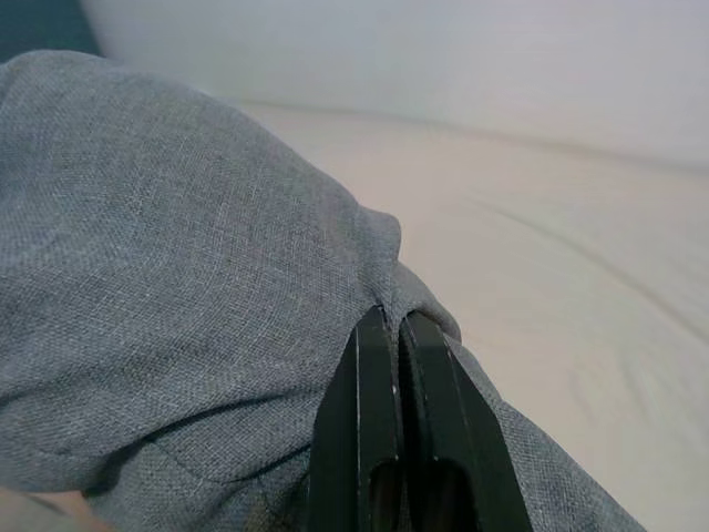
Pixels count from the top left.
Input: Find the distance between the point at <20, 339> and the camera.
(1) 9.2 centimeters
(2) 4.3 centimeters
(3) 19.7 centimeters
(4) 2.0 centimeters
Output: (1)
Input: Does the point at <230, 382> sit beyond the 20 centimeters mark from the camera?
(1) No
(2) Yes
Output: (1)
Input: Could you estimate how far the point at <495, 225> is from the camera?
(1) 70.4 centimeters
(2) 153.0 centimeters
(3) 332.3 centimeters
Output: (1)
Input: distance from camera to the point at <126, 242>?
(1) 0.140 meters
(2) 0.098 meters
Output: (2)
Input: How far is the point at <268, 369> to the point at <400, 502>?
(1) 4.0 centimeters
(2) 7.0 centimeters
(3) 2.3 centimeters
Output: (1)
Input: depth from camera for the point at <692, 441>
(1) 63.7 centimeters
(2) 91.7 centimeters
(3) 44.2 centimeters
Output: (3)
